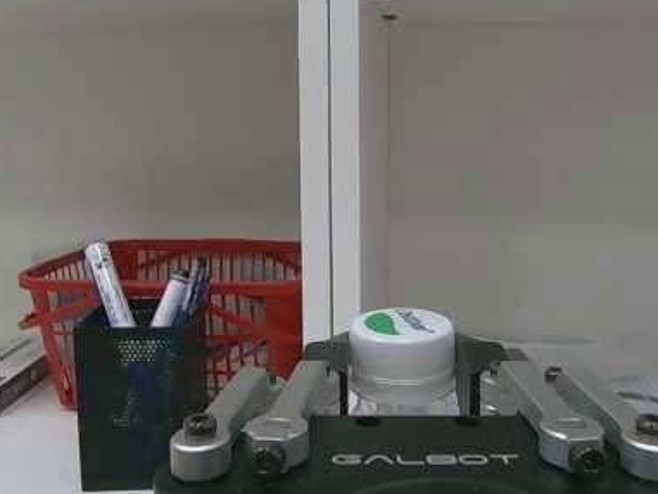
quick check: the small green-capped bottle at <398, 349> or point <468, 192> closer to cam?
The small green-capped bottle at <398, 349> is the nearer one.
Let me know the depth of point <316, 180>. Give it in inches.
16.9 inches.
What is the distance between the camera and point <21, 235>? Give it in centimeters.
Around 73.3 centimeters.
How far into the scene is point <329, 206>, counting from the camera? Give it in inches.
About 17.0 inches from the camera.
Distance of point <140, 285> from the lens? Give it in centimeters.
Close to 51.6 centimeters.
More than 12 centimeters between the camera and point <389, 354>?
Yep.
